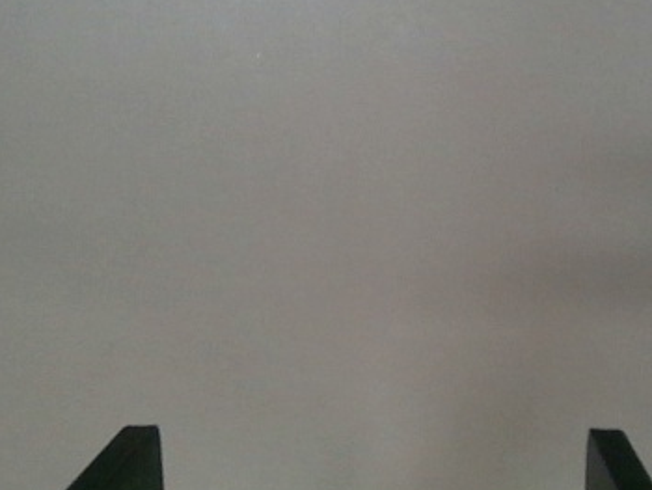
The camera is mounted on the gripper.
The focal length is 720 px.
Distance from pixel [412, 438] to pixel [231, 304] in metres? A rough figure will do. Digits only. 0.22
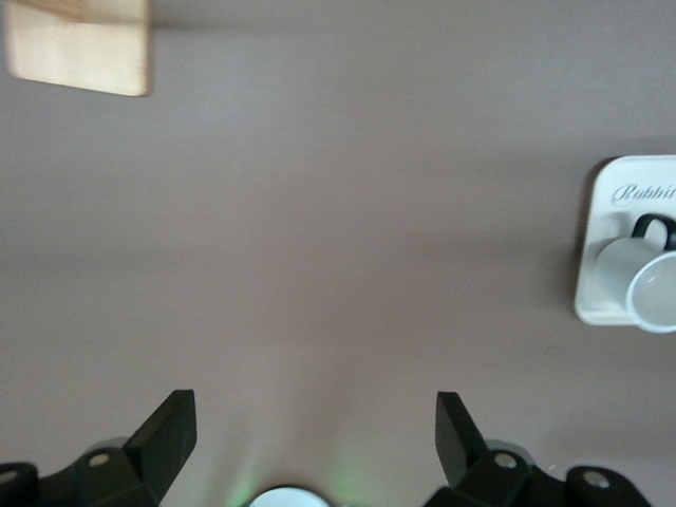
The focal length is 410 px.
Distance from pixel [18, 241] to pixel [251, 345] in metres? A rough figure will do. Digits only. 0.36
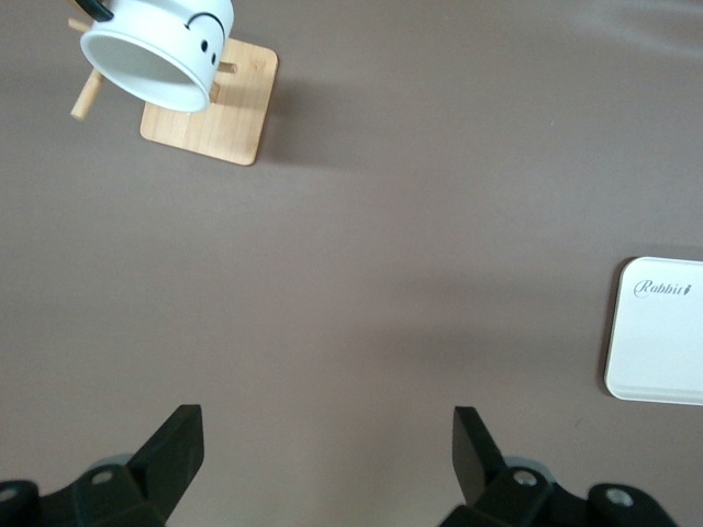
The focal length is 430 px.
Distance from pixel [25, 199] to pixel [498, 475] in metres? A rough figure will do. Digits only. 0.72
